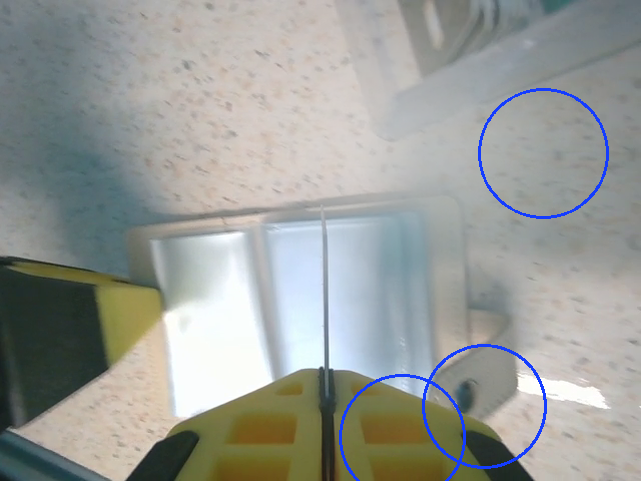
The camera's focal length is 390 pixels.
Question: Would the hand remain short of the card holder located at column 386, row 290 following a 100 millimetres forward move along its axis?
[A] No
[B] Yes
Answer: A

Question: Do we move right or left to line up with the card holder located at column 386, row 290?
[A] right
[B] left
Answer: A

